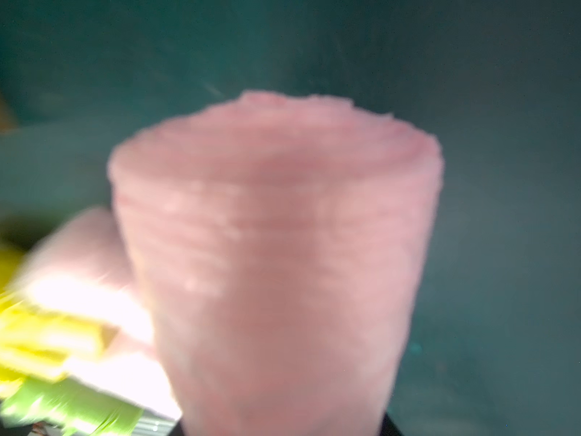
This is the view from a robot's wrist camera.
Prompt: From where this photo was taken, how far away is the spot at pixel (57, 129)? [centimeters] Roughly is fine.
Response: 12

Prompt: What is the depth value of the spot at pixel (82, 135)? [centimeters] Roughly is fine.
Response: 12

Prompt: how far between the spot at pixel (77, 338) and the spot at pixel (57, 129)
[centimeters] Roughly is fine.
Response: 12

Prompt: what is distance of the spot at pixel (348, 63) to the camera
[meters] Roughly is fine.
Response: 0.10

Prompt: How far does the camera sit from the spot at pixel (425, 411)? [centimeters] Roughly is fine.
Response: 23

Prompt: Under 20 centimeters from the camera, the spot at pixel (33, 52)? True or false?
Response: true

